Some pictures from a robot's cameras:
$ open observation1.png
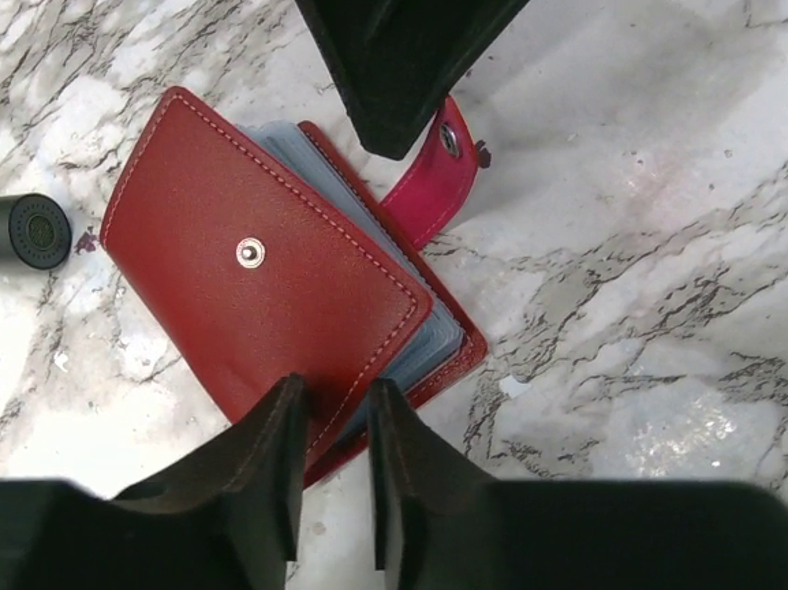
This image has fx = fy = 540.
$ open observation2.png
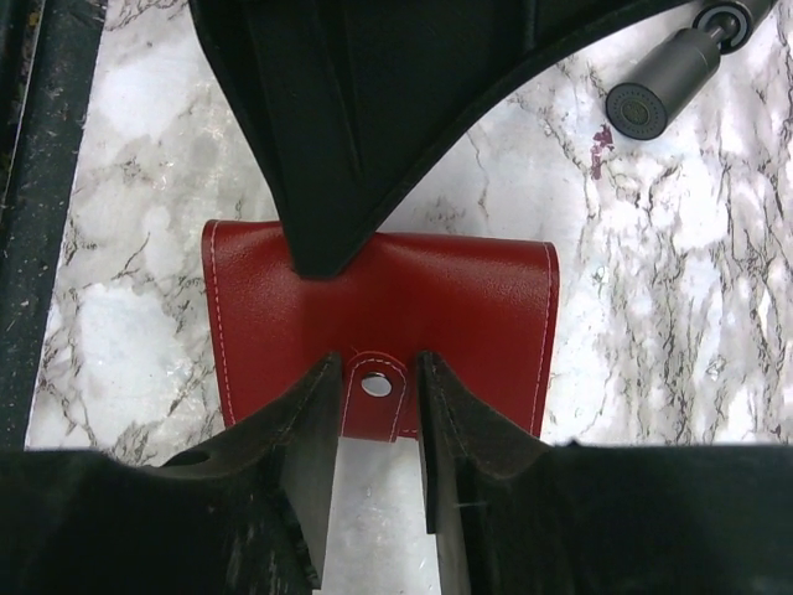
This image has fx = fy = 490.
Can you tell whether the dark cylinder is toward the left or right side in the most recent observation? right
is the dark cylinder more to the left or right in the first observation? left
